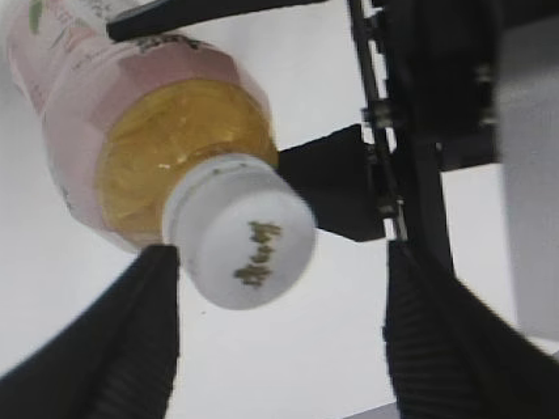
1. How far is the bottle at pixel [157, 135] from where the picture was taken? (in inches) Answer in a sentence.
The camera sees the bottle at pixel [157, 135] at a depth of 6.8 inches.
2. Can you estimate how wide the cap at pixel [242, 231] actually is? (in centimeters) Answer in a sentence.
The cap at pixel [242, 231] has a width of 3.7 centimeters.
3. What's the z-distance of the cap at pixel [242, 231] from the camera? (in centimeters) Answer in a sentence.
Measured from the camera, the cap at pixel [242, 231] is 14.4 centimeters away.
